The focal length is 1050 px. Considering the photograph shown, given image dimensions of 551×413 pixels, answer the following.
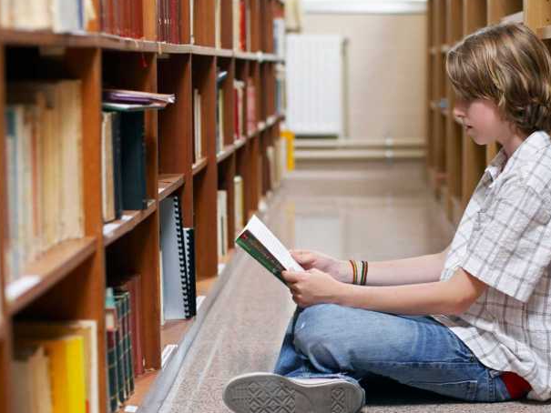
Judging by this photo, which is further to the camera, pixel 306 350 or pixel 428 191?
pixel 428 191

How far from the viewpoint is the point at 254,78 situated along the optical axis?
5312mm

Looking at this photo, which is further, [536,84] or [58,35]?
[536,84]

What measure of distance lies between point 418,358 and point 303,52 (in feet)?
18.4

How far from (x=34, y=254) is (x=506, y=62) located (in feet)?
3.49

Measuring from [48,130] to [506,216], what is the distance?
92 cm

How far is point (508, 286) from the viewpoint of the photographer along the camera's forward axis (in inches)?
83.0

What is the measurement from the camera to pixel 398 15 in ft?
25.4

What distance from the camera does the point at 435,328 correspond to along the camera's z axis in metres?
2.25

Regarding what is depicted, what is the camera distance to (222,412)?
233 cm

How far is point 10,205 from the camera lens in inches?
60.5

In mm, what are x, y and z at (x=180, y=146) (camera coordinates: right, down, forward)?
(-267, -171, 2989)

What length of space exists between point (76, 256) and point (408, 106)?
6277 millimetres

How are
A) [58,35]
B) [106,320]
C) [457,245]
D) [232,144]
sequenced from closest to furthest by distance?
[58,35] → [106,320] → [457,245] → [232,144]

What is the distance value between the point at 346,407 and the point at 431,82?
501 centimetres

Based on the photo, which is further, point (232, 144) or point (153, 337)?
point (232, 144)

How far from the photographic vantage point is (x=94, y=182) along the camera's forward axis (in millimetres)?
1841

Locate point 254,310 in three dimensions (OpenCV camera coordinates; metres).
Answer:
(-0.07, 0.33, 3.32)

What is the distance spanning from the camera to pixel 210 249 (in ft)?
11.4

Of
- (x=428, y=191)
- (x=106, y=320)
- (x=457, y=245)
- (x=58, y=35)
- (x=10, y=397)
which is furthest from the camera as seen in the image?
(x=428, y=191)

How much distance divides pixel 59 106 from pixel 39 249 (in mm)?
246

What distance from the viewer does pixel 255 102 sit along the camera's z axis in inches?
207

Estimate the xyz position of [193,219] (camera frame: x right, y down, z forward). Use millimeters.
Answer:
(-253, 41, 3271)
